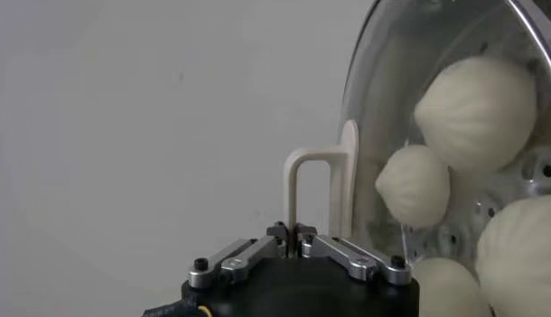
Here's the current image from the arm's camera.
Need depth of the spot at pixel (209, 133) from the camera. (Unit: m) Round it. 0.51m
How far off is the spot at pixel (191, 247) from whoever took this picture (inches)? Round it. 21in
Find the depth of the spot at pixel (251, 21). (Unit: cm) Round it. 50cm
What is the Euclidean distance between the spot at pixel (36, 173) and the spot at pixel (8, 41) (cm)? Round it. 23cm
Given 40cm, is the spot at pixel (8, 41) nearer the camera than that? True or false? false
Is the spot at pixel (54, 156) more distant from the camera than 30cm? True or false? true
